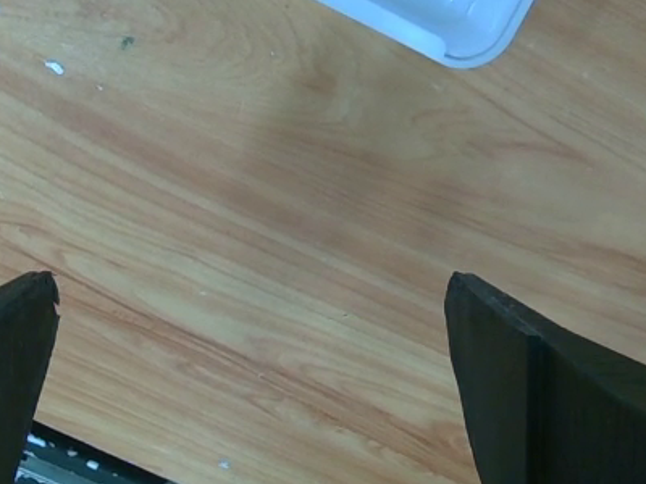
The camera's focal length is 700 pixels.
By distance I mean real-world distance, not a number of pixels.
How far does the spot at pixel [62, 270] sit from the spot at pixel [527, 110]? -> Approx. 166 millimeters
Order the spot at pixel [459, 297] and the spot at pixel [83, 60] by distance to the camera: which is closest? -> The spot at pixel [459, 297]
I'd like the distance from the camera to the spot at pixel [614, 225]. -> Approx. 231 millimeters
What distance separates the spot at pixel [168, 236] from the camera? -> Approx. 237 millimeters
